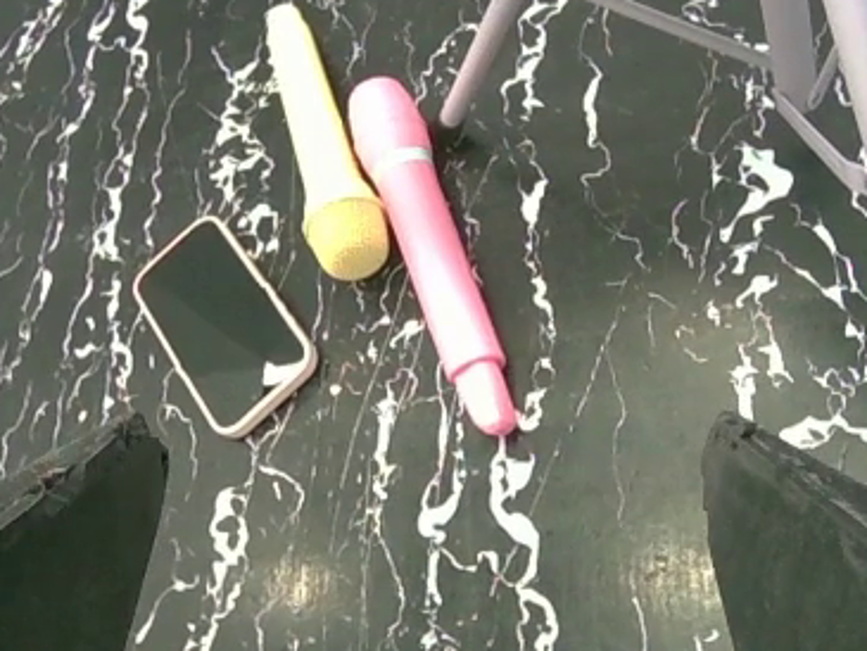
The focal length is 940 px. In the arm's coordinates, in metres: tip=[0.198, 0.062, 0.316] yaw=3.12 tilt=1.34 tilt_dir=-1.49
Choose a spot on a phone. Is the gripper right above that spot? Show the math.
Phone: pixel (238, 348)
Where the gripper would land: (722, 644)
Gap right in the image ~ -0.258 m
Gap up in the image ~ 0.179 m
Image right, in the arm's axes = (cos(yaw), sin(yaw)) = (cos(3.12), sin(3.12)) = (-1.000, 0.022)
Image up, in the arm's axes = (-sin(yaw), cos(yaw)) = (-0.022, -1.000)
Move = gap right * image right + gap up * image up = -0.258 * (-1.000, 0.022) + 0.179 * (-0.022, -1.000) = (0.254, -0.185) m
Target = tip + move = (0.198, 0.062) + (0.254, -0.185) = (0.452, -0.123) m
Distance to move = sqrt(0.254**2 + (-0.185)**2) = 0.314 m
Lined up (within 0.02 m)? 0.314 >= 0.02, so no
